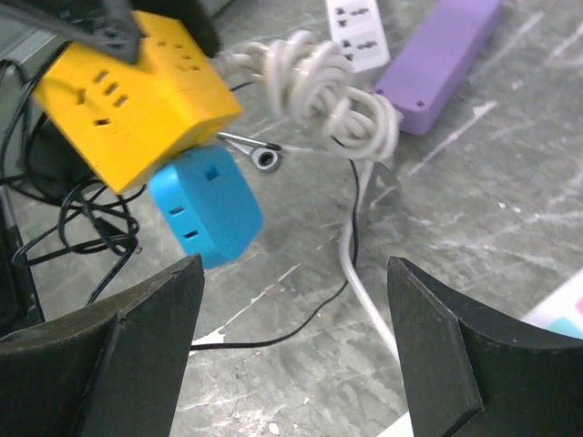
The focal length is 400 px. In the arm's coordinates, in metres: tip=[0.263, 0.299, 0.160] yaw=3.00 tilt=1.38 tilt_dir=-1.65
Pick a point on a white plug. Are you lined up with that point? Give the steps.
White plug: at (356, 29)
Spot straight below the gripper: (365, 343)
Gap right in the picture ≈ 0.014 m, ignoring height (the point only appears left of the landing spot because of the viewpoint)
Gap up in the picture ≈ 0.293 m
Picture right, in the arm's axes = (cos(yaw), sin(yaw)) = (cos(3.00), sin(3.00)) = (-0.990, 0.141)
Picture up, in the arm's axes = (-sin(yaw), cos(yaw)) = (-0.141, -0.990)
Move = gap right · picture right + gap up · picture up = 0.014 · (-0.990, 0.141) + 0.293 · (-0.141, -0.990) = (-0.055, -0.288) m
Target = tip + move = (0.263, 0.299) + (-0.055, -0.288) = (0.208, 0.011) m
Length of the move = √((-0.055)² + (-0.288)²) = 0.293 m
Lined up (within 0.02 m)? 0.293 ≥ 0.02, so no
